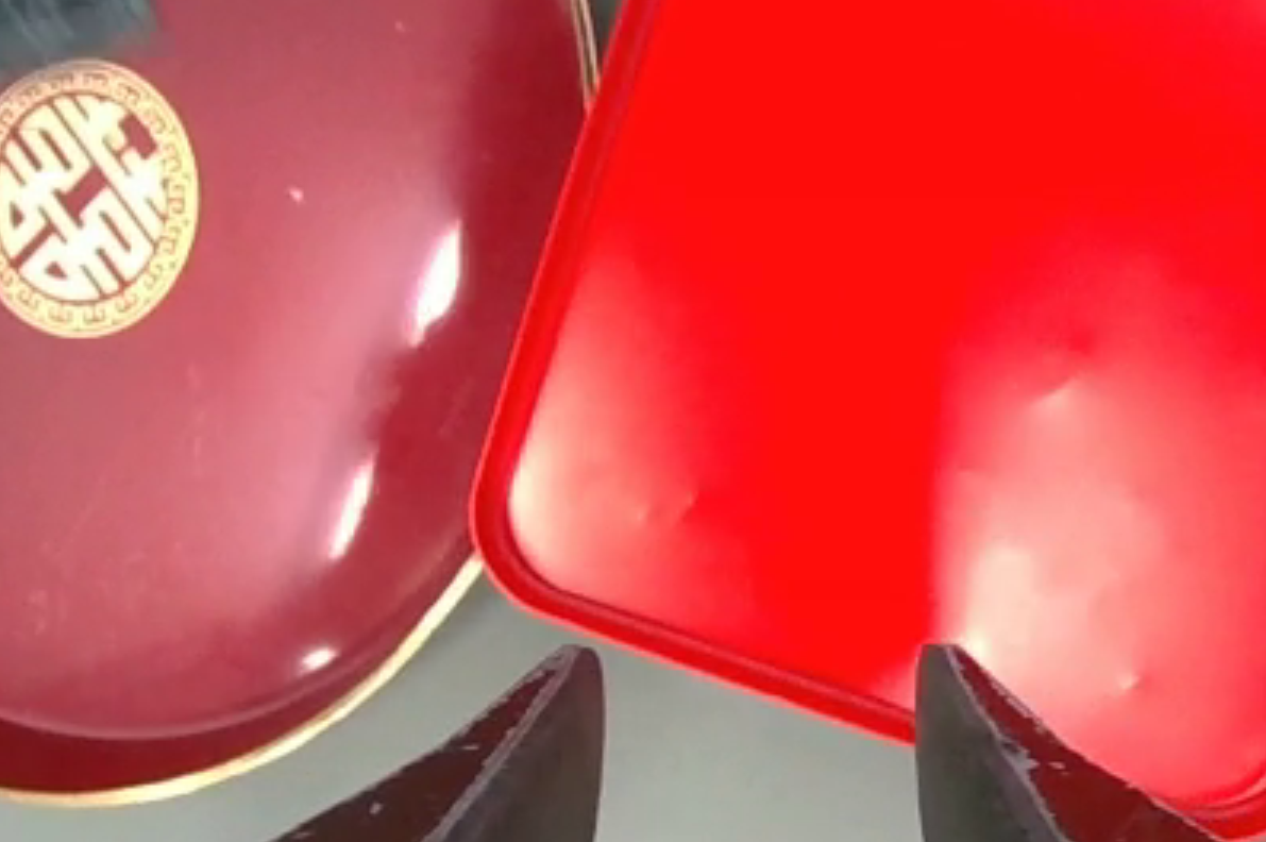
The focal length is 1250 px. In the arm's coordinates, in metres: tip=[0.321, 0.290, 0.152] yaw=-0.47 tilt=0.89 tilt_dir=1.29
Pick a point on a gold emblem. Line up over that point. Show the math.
Gold emblem: pixel (81, 199)
Where the gripper would land: (883, 596)
Offset right in the picture ~ -0.210 m
Offset up in the picture ~ 0.095 m
Picture right, in the arm's axes = (cos(yaw), sin(yaw)) = (cos(-0.47), sin(-0.47)) = (0.892, -0.453)
Picture up, in the arm's axes = (-sin(yaw), cos(yaw)) = (0.453, 0.892)
Move = offset right * picture right + offset up * picture up = -0.210 * (0.892, -0.453) + 0.095 * (0.453, 0.892) = (-0.144, 0.180) m
Target = tip + move = (0.321, 0.290) + (-0.144, 0.180) = (0.177, 0.470) m
Length of the move = sqrt((-0.144)**2 + 0.180**2) = 0.231 m
Already lined up (within 0.02 m)? 0.231 >= 0.02, so no
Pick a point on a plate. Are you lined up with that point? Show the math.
Plate: pixel (247, 460)
Where the gripper would land: (883, 596)
Offset right in the picture ~ -0.163 m
Offset up in the picture ~ 0.028 m
Picture right, in the arm's axes = (cos(yaw), sin(yaw)) = (cos(-0.47), sin(-0.47)) = (0.892, -0.453)
Picture up, in the arm's axes = (-sin(yaw), cos(yaw)) = (0.453, 0.892)
Move = offset right * picture right + offset up * picture up = -0.163 * (0.892, -0.453) + 0.028 * (0.453, 0.892) = (-0.133, 0.099) m
Target = tip + move = (0.321, 0.290) + (-0.133, 0.099) = (0.188, 0.389) m
Length of the move = sqrt((-0.133)**2 + 0.099**2) = 0.166 m
Lined up (within 0.02 m)? 0.166 >= 0.02, so no
